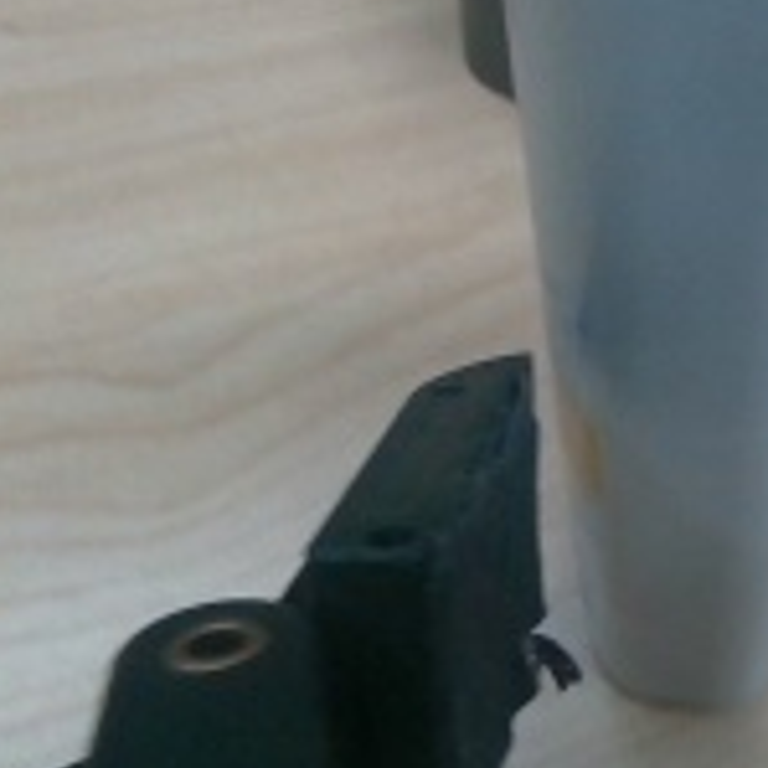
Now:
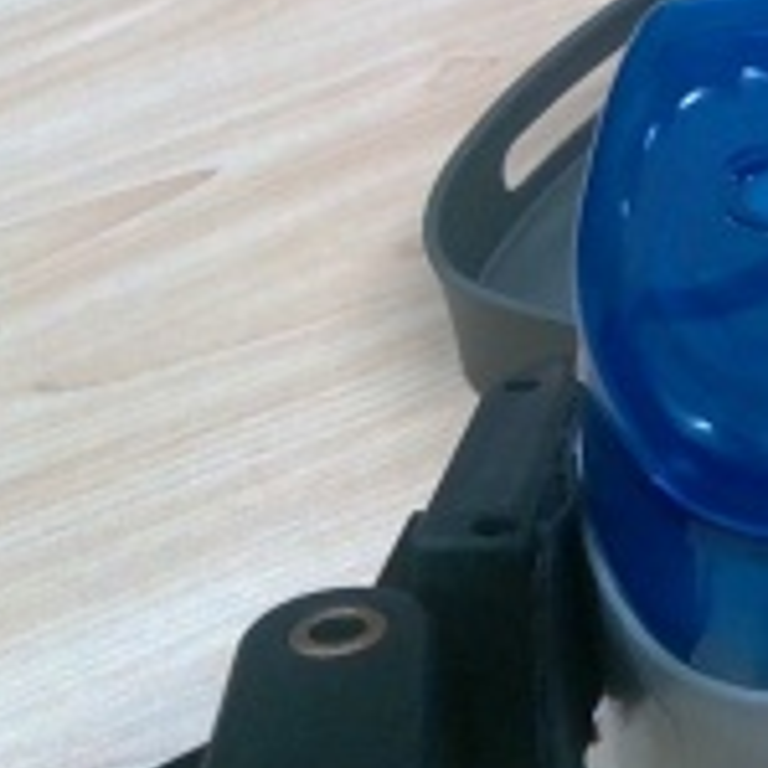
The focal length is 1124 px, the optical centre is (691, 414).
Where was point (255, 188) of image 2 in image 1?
out of view
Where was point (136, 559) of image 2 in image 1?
[81, 191]
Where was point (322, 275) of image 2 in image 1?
out of view
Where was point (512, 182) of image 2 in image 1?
out of view
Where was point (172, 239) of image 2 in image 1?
out of view
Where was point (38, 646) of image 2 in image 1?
out of view
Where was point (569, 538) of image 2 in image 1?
on the gripper
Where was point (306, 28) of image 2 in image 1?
out of view
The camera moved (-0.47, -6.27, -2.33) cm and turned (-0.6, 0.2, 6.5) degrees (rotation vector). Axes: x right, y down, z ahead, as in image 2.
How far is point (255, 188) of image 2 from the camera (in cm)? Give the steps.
Match in image 1: out of view, so can't triangulate
Depth ~ 29.9 cm
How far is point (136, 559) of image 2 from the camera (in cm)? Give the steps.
Match in image 1: (81, 191)
Lens distortion: small
With the camera's turn undone = (81, 191) rotated by (0.6, -0.2, -6.5) degrees = (53, 249)
Disparity in y = 249 - 559 = -310 px
Pixels from centre = 249 - 414 = -165 px
Depth = (focal length * move down - pixels from centre * move ahead) / disparity = (1124 * (-6.27) - (-165) * (-2.33)) / (-310) = (-7047.48 - 384.45) / (-310) = -7431.93 / (-310) = 24.0 cm
